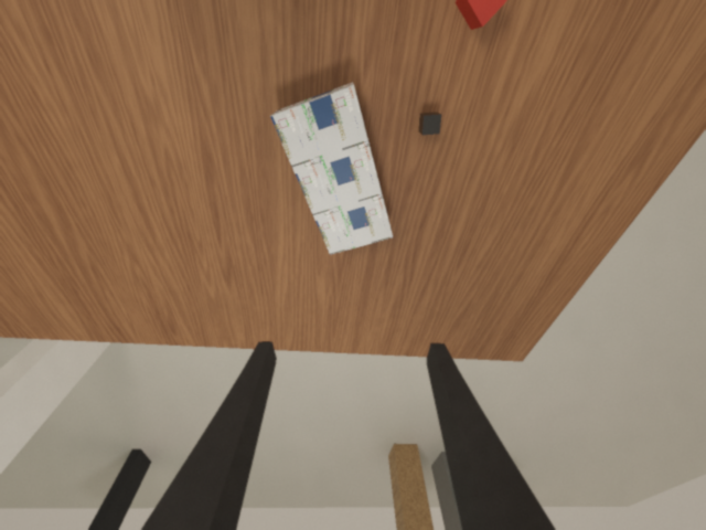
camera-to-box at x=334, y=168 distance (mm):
316
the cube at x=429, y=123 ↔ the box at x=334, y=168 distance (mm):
121
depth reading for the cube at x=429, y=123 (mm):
316
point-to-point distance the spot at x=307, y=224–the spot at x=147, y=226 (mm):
237
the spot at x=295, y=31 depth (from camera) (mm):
281
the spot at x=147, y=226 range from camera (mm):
406
